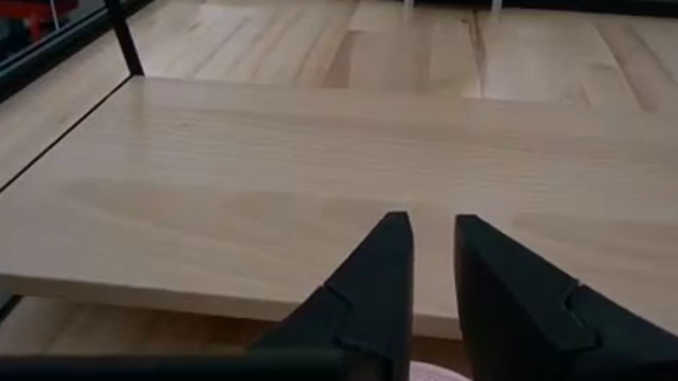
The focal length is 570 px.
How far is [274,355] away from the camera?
38 millimetres

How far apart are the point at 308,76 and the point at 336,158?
0.730ft

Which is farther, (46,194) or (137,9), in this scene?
(137,9)

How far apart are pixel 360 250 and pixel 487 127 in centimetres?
27.8

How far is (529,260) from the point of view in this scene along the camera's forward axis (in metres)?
0.08

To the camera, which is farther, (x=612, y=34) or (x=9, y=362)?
(x=612, y=34)

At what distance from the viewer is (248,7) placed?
2.246ft

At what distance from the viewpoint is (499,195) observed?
29.0cm

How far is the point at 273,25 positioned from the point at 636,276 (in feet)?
1.62

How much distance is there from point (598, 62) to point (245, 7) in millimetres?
410

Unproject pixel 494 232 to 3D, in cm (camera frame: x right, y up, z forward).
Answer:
(2.6, -0.7, 9.5)

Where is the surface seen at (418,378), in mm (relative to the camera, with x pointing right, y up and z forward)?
(32, -74, 230)

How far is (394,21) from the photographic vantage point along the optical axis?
0.64 meters

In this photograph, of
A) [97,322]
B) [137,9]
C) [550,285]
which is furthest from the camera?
[137,9]

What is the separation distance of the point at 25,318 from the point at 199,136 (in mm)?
128

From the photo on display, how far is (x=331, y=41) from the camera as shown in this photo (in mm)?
593

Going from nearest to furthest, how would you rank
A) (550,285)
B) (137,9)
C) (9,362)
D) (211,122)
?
(9,362) < (550,285) < (211,122) < (137,9)

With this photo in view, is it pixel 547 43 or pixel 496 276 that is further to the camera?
pixel 547 43

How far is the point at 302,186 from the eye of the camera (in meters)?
0.30

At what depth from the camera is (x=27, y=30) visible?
264.8 centimetres

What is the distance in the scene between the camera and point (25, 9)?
8.301 ft

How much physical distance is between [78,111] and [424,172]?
30.5cm

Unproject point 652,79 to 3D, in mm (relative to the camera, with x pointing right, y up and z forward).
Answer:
(300, 105, 515)
